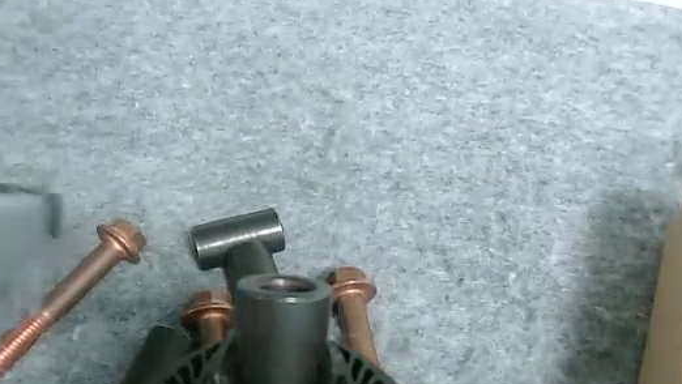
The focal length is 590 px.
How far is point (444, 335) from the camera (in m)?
0.216
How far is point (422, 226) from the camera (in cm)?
24.8
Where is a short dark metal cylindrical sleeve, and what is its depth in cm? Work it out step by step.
Position in the image: (282, 311)
Edge pixels: (232, 370), (321, 375)
Apparent size = √((321 - 232)² + (375 - 370)²) = 89 px
Physical size ≈ 1.8 cm
Distance from the camera = focal length · physical size / apparent size = 590 · 1.8 / 89 = 11.9 cm
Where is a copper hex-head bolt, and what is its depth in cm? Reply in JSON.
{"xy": [354, 290], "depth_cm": 21.4}
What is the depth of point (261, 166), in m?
0.269
